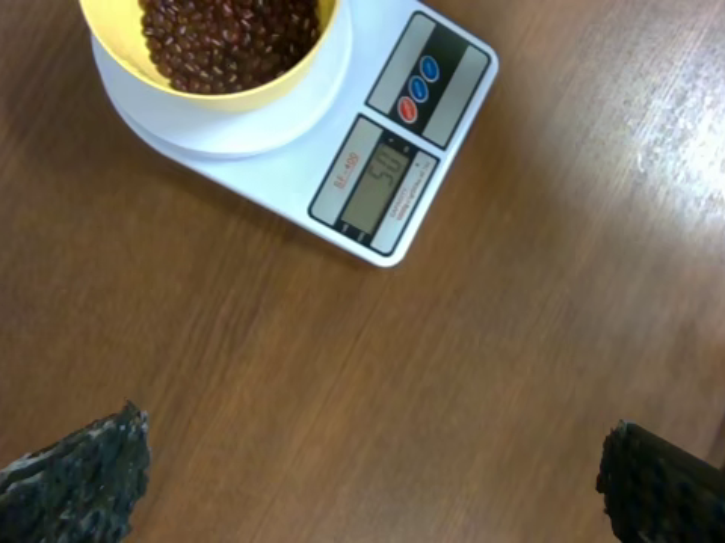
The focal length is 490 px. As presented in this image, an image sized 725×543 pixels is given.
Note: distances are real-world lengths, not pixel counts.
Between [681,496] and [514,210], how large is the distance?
9.99 inches

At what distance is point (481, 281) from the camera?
1.009ft

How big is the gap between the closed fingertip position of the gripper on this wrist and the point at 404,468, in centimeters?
22.3

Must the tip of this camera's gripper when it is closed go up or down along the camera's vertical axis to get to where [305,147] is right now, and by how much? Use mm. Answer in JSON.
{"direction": "up", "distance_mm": 106}

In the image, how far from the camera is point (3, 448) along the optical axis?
29.3 cm

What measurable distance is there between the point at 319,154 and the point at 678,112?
243mm

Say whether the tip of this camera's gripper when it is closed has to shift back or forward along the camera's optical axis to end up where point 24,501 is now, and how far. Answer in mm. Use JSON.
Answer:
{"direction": "back", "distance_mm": 29}

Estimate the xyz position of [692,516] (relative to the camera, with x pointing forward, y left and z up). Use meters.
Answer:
(0.071, -0.050, -0.037)

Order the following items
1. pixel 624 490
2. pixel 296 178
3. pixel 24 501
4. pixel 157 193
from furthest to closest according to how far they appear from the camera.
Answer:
1. pixel 157 193
2. pixel 296 178
3. pixel 624 490
4. pixel 24 501

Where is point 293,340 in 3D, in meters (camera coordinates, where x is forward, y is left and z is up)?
(0.301, 0.042, -0.042)

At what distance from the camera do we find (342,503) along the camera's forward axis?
29.6 cm

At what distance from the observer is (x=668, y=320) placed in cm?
31.0

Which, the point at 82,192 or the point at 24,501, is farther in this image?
the point at 82,192

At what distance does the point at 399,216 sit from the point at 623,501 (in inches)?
8.51

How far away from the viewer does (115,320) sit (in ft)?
0.981

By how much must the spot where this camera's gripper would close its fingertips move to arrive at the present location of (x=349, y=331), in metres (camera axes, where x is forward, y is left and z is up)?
(0.208, 0.011, -0.003)

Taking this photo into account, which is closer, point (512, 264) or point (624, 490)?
point (624, 490)

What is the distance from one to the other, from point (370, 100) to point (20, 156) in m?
0.215

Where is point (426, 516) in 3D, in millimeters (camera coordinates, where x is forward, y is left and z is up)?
(298, -40, -151)

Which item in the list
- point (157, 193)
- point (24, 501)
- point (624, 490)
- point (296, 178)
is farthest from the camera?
point (157, 193)

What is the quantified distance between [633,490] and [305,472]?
9.49 inches

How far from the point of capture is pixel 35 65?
30.7cm

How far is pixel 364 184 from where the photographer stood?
288mm

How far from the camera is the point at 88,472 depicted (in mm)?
78

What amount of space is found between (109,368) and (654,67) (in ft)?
1.311

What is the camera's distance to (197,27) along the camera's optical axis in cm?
26.1

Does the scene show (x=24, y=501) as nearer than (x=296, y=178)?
Yes
